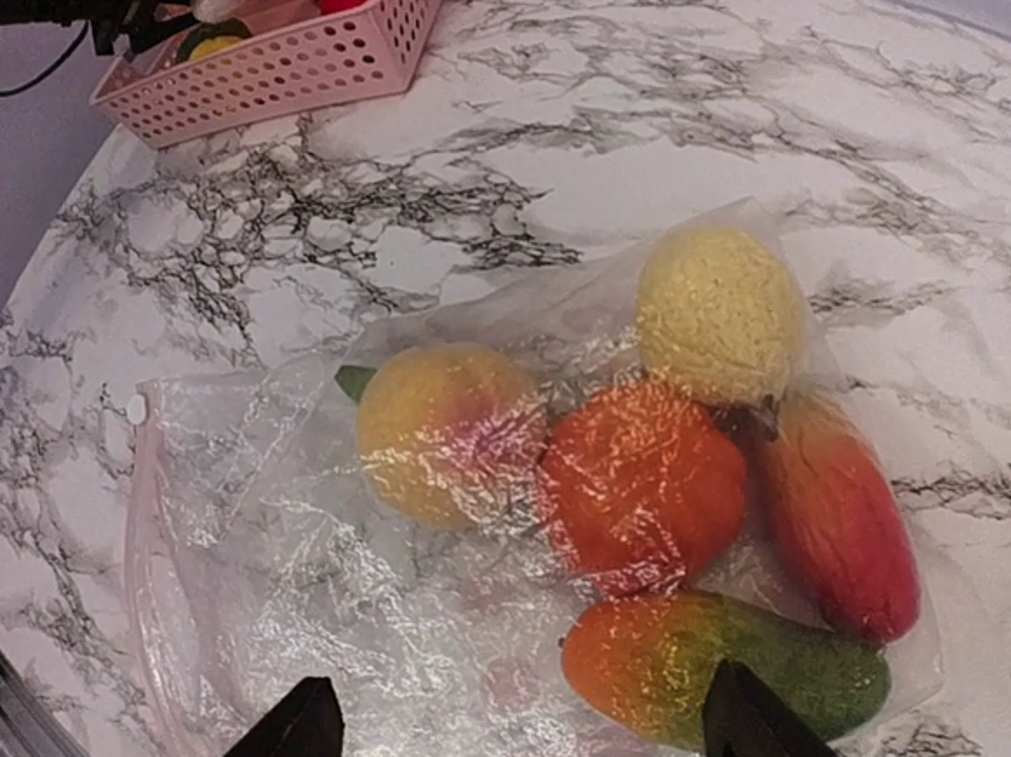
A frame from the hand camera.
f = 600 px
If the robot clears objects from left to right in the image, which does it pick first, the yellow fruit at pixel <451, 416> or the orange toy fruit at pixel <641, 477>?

The yellow fruit.

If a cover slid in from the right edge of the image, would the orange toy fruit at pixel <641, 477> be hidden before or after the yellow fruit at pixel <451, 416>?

Before.

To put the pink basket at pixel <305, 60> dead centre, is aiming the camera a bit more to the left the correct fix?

Yes.

